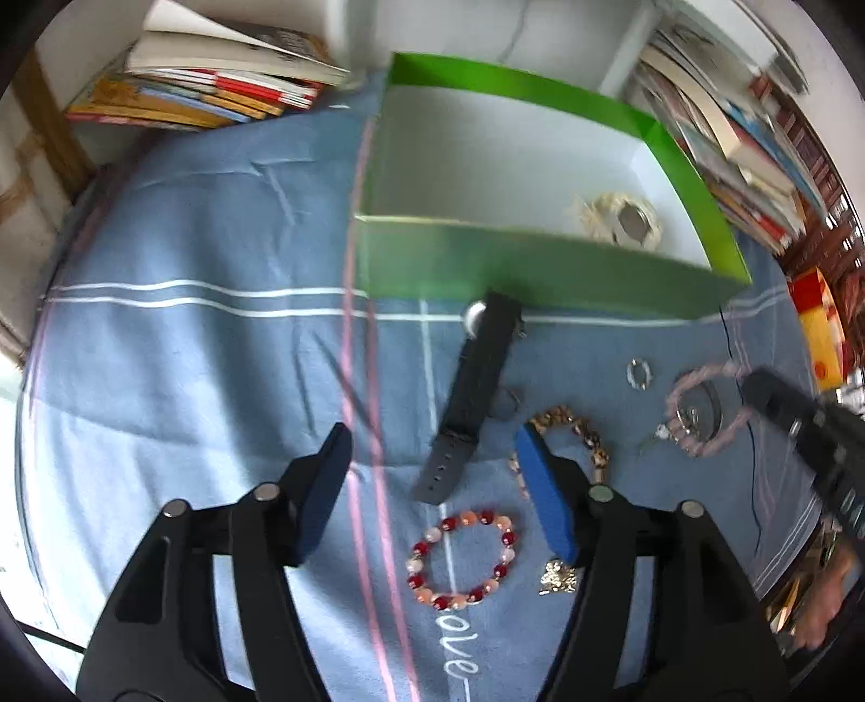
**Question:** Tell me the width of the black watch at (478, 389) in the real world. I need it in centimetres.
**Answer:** Approximately 2.0 centimetres.

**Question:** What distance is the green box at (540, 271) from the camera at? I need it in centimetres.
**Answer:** Approximately 16.3 centimetres.

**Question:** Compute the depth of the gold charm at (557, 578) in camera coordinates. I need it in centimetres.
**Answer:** It's about 13.2 centimetres away.

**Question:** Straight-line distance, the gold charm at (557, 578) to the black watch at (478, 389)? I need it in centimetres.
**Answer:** 11.3 centimetres

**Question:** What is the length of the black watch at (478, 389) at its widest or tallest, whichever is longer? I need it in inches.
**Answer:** My estimate is 4.3 inches.

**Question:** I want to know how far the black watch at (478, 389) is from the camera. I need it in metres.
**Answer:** It's roughly 0.149 metres from the lens.

